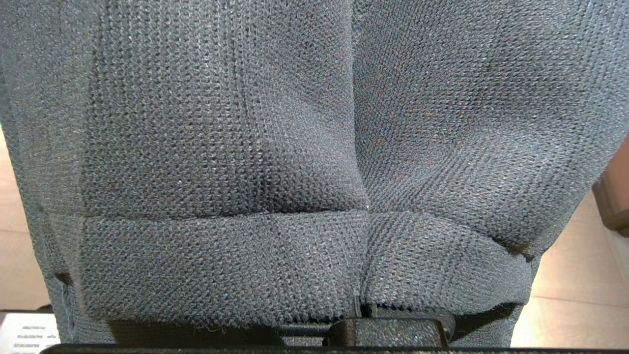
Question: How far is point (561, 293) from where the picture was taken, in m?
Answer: 0.699 m from the camera.

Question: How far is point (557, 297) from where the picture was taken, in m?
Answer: 0.695 m from the camera.

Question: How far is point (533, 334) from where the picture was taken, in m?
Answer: 0.654 m from the camera.

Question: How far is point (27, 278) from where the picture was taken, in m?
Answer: 0.656 m from the camera.

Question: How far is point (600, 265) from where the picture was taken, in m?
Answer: 0.736 m from the camera.

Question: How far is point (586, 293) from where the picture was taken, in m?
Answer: 0.703 m from the camera.

